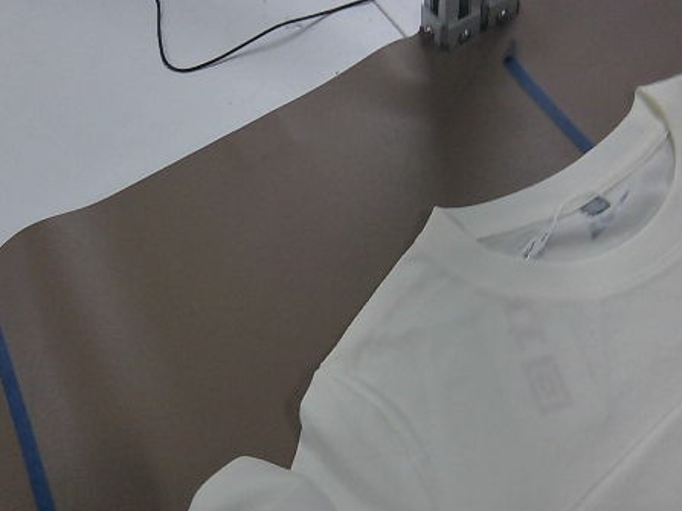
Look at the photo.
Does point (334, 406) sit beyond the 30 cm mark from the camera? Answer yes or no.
Yes
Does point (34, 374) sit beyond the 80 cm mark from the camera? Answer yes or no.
No
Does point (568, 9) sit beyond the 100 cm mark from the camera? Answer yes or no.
No
